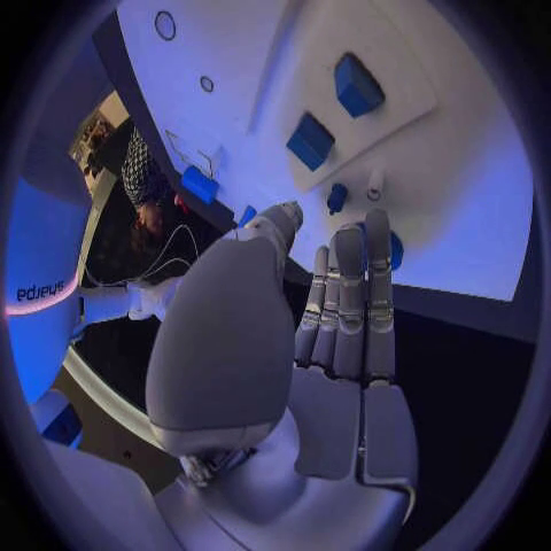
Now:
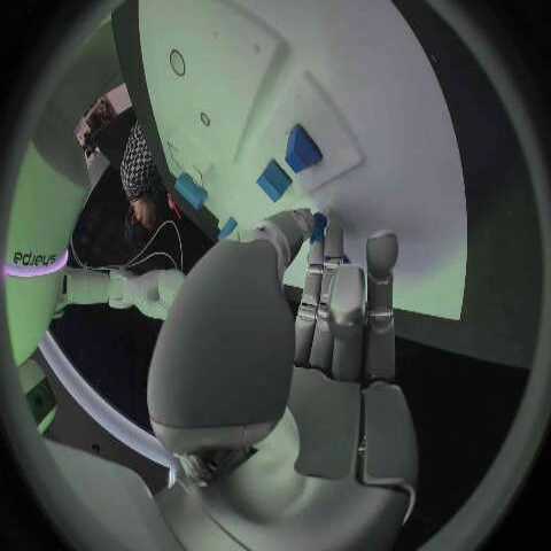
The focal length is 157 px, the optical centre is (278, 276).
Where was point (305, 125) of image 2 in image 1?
[359, 53]
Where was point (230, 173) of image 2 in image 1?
[244, 150]
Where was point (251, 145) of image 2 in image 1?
[273, 101]
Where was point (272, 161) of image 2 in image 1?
[307, 115]
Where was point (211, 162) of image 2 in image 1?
[220, 141]
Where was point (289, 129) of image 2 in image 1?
[334, 61]
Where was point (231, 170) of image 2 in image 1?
[246, 145]
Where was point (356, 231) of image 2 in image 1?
[415, 202]
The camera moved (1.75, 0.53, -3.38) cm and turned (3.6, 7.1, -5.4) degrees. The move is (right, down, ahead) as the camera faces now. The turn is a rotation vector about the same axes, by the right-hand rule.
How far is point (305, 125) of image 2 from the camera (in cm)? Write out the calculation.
Match in image 1: (359, 53)
Lens distortion: too large to triangulate
Estimated depth ≈ 7.3 cm
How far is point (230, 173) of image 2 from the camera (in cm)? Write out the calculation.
Match in image 1: (244, 150)
Lens distortion: too large to triangulate
Estimated depth ≈ 16.8 cm
